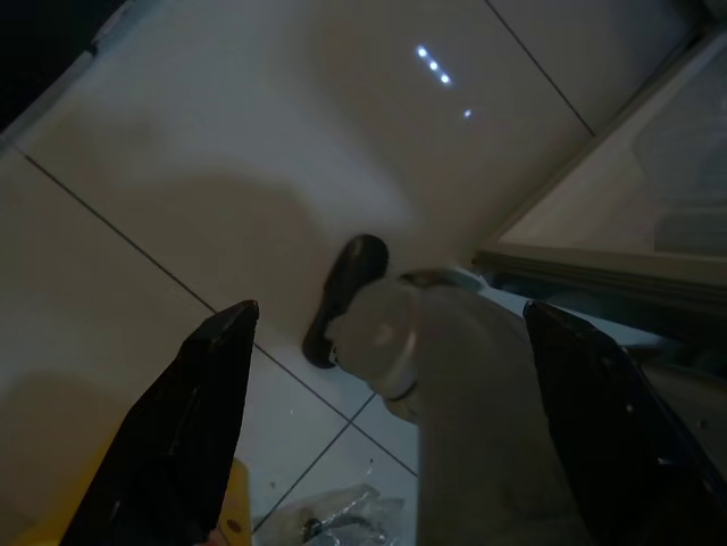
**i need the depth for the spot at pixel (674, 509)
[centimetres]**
Roughly 6.7 cm from the viewpoint.

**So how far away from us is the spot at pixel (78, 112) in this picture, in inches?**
It's 20.2 in away.

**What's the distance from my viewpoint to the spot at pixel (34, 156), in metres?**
It's roughly 0.511 m from the lens.

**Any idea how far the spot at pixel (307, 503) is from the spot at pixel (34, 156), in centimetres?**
I get 57.1 cm.

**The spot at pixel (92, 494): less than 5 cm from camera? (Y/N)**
N

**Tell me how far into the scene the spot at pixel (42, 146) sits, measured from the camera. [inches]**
About 20.1 in.

